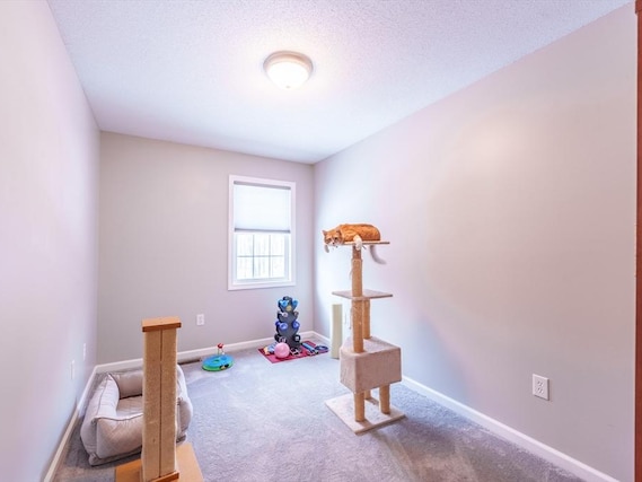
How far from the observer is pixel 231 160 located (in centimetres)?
370

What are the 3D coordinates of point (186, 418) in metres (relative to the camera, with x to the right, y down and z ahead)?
(-0.86, 1.13, 1.92)

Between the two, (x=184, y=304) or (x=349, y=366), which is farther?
(x=184, y=304)

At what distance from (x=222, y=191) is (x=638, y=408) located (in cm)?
365

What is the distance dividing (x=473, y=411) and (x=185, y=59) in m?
3.10

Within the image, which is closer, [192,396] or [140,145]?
[192,396]

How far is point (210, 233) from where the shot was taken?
3572 millimetres

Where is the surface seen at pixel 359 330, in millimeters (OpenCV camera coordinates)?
(272, 640, 2171)

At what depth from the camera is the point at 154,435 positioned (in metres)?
1.28

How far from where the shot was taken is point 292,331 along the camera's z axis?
367 centimetres

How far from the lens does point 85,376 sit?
246cm

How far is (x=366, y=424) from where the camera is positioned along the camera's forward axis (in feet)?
6.92

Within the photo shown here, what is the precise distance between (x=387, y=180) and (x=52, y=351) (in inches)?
110

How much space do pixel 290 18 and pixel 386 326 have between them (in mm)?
2593

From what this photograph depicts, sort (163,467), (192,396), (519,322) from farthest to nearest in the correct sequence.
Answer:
1. (192,396)
2. (519,322)
3. (163,467)

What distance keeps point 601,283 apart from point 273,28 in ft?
7.30

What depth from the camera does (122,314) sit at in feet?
10.2

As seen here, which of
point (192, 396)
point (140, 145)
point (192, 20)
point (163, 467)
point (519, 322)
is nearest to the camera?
point (163, 467)

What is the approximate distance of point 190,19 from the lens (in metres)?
1.59

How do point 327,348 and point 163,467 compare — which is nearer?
point 163,467

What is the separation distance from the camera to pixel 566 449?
1709 millimetres

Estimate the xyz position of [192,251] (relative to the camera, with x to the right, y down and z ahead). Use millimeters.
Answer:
(-1489, 118, 3473)

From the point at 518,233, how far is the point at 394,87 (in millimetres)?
1357
